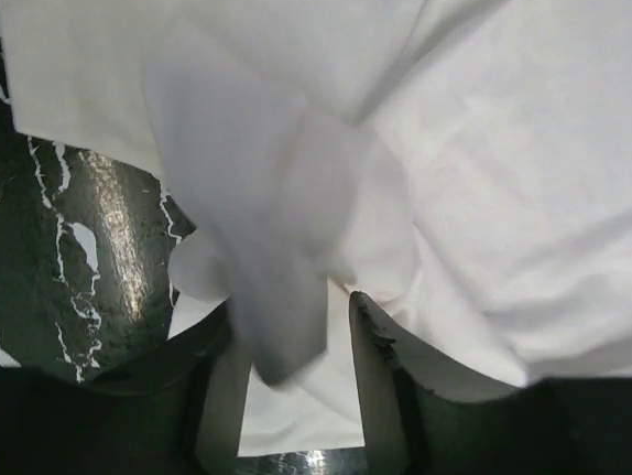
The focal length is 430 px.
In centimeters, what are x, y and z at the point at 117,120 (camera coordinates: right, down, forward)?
(-9.0, -5.3, 19.2)

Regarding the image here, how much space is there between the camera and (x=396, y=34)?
208 mm

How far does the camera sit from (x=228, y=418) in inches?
3.98

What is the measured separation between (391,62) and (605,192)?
0.168 meters

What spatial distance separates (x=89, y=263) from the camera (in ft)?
0.696

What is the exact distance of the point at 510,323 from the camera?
292 millimetres

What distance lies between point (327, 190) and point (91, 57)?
4.56 inches

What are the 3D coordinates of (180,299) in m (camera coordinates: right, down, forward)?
(-0.073, 0.033, 0.229)

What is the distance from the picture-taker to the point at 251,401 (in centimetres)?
26.6

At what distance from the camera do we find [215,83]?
0.605ft

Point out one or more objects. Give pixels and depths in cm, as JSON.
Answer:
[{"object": "white t-shirt", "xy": [503, 140], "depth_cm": 24.3}]

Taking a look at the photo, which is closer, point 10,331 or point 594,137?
point 10,331

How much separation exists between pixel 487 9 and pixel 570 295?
0.642 ft

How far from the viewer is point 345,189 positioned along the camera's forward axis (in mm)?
192

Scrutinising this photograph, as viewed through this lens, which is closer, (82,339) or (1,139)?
(1,139)

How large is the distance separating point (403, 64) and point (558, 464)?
20.9cm

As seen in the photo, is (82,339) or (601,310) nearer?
(82,339)

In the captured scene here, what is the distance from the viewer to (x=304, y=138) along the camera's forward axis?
189 millimetres
